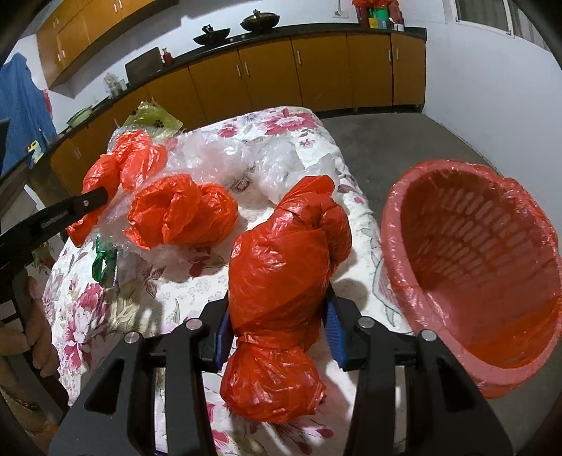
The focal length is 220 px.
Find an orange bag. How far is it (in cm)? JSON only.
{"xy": [283, 263], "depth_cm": 8.7}
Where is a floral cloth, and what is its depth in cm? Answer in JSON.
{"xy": [155, 298], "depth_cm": 17.3}
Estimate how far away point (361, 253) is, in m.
0.162
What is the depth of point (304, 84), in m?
1.355
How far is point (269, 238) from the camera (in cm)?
9.2
